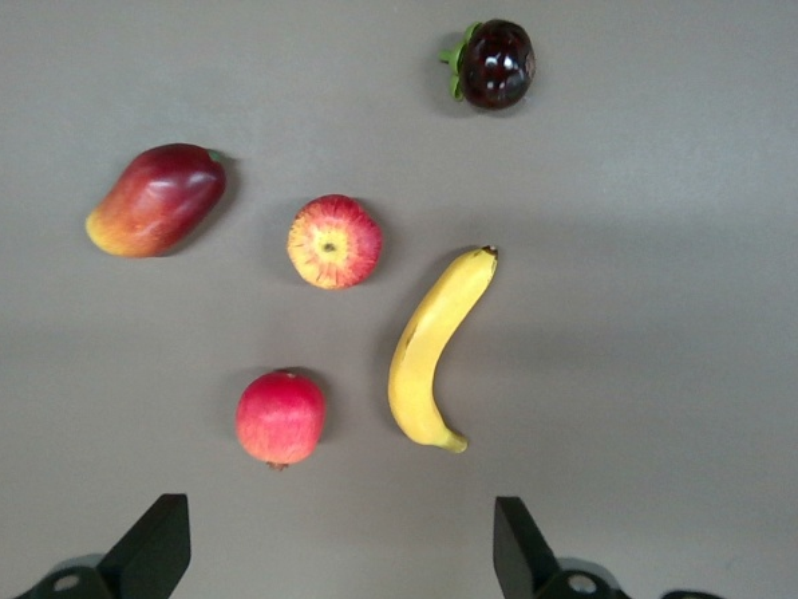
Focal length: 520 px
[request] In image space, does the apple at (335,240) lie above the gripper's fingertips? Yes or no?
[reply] Yes.
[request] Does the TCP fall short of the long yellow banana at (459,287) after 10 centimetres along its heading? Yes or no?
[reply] Yes.
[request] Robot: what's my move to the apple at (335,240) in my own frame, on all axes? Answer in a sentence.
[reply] The move that takes the tool tip to the apple at (335,240), in its own frame, is 1.9 centimetres left, 10.7 centimetres up and 23.7 centimetres forward.
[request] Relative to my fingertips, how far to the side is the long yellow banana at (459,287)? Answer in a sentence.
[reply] With respect to the gripper tips, the lateral displacement of the long yellow banana at (459,287) is 8.0 centimetres right.
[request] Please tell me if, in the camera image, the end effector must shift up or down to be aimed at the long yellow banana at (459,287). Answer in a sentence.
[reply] In the wrist camera frame, the gripper points at the long yellow banana at (459,287) by going up.
